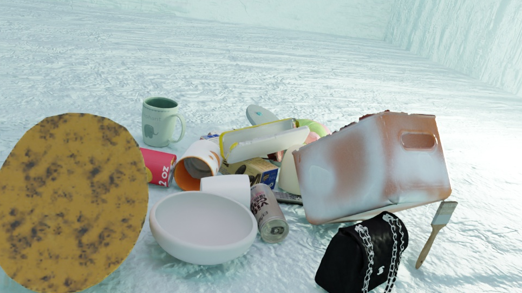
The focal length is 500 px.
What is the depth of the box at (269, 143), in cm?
108.5
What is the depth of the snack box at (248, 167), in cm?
111.5
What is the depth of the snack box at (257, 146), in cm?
118.4
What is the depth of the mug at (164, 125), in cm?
117.3
